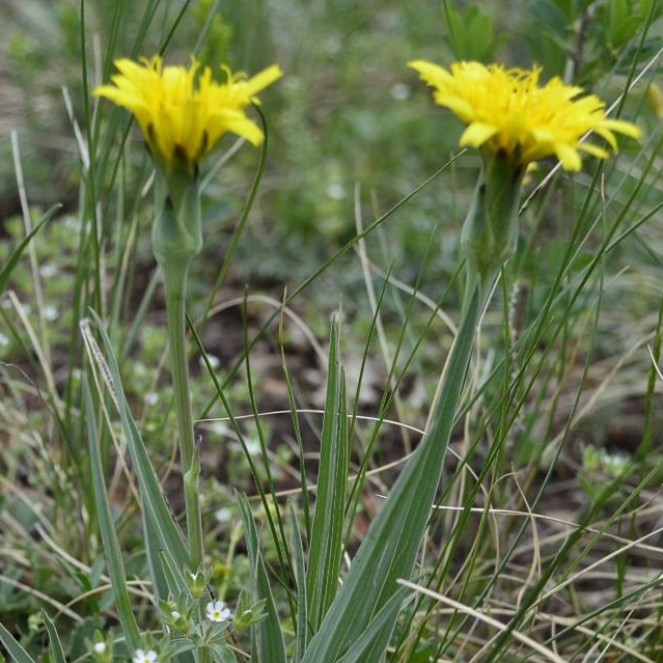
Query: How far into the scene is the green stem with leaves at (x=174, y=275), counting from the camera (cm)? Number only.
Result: 25
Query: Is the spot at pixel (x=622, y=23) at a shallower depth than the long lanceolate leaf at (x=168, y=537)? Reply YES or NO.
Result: NO
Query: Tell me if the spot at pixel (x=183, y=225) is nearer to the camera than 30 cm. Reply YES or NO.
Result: YES
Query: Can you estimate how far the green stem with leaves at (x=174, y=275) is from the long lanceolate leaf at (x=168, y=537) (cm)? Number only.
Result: 6
